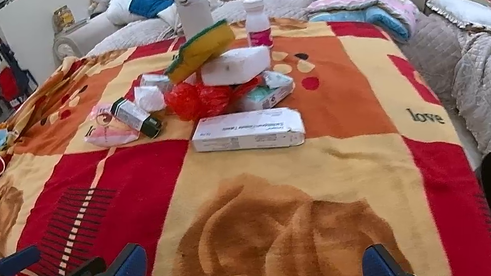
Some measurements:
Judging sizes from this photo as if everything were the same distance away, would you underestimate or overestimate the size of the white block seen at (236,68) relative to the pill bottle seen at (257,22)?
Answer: overestimate
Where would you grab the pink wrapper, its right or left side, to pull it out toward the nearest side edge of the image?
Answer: left
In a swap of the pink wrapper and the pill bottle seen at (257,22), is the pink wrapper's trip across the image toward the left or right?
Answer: right
